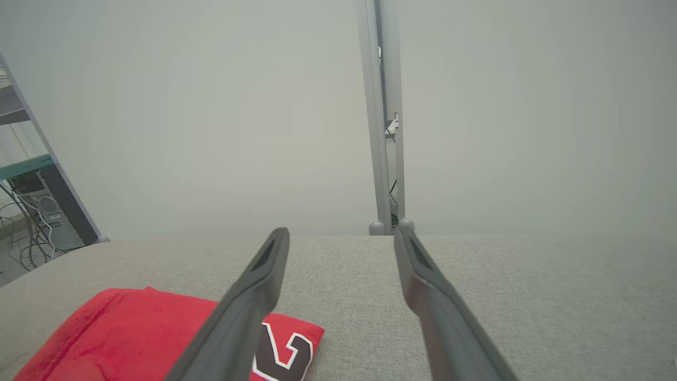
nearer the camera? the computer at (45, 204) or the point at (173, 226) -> Between the point at (173, 226) and the computer at (45, 204), the nearer to the camera turns out to be the point at (173, 226).
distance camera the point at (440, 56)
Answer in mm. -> In this image, the depth of the point at (440, 56) is roughly 516 mm.
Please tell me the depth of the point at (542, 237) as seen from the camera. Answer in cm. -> The range from the camera to the point at (542, 237) is 33.5 cm.
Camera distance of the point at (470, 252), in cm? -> Measured from the camera, the point at (470, 252) is 32.4 cm away.
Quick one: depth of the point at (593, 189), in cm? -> The point at (593, 189) has a depth from the camera of 53.9 cm.
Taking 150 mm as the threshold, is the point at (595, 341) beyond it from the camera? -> Yes.
